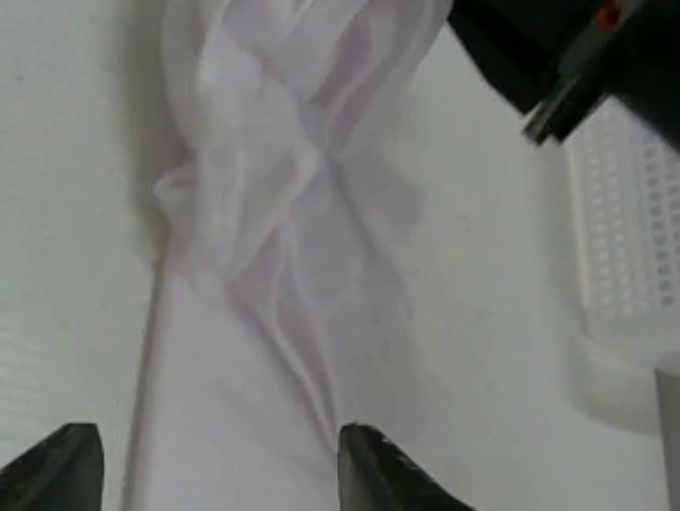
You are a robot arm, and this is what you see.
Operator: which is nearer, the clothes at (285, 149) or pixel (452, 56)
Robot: the clothes at (285, 149)
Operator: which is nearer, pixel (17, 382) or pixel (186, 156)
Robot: pixel (17, 382)
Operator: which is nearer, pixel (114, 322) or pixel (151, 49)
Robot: pixel (114, 322)
